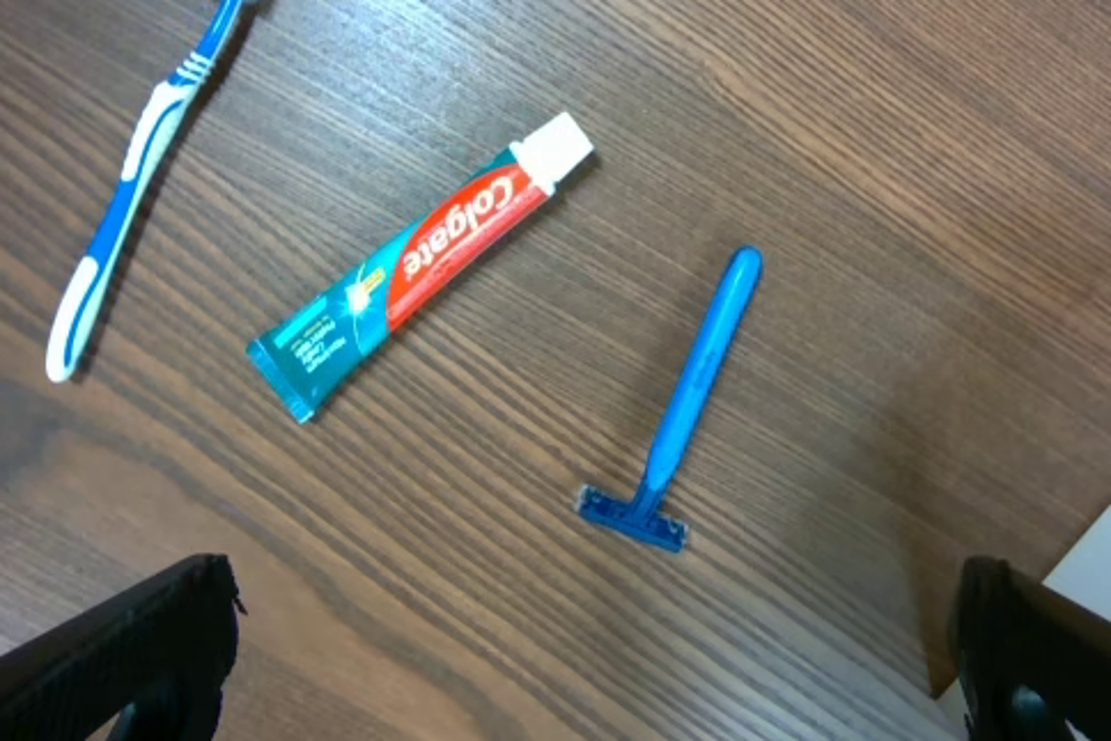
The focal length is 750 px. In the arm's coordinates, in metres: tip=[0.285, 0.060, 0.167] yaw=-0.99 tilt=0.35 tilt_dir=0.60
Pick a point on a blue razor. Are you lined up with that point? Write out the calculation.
Blue razor: pixel (634, 519)
Where the gripper would land: (599, 368)
Error right in the image: about 0.013 m
Error up in the image: about -0.053 m
Image right, in the arm's axes = (cos(yaw), sin(yaw)) = (cos(-0.99), sin(-0.99)) = (0.549, -0.836)
Image up, in the arm's axes = (-sin(yaw), cos(yaw)) = (0.836, 0.549)
Move = error right * image right + error up * image up = 0.013 * (0.549, -0.836) + (-0.053) * (0.836, 0.549) = (-0.037, -0.040) m
Target = tip + move = (0.285, 0.060) + (-0.037, -0.040) = (0.248, 0.020) m
Length of the move = sqrt((-0.037)^2 + (-0.040)^2) = 0.054 m
Lined up (within 0.02 m)? 0.054 >= 0.02, so no
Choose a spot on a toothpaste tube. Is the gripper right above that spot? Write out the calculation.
Toothpaste tube: pixel (329, 338)
Where the gripper would land: (599, 368)
Error right in the image: about -0.094 m
Error up in the image: about 0.013 m
Image right, in the arm's axes = (cos(yaw), sin(yaw)) = (cos(-0.99), sin(-0.99)) = (0.549, -0.836)
Image up, in the arm's axes = (-sin(yaw), cos(yaw)) = (0.836, 0.549)
Move = error right * image right + error up * image up = -0.094 * (0.549, -0.836) + 0.013 * (0.836, 0.549) = (-0.041, 0.086) m
Target = tip + move = (0.285, 0.060) + (-0.041, 0.086) = (0.244, 0.146) m
Length of the move = sqrt((-0.041)^2 + 0.086^2) = 0.095 m
Lined up (within 0.02 m)? 0.095 >= 0.02, so no
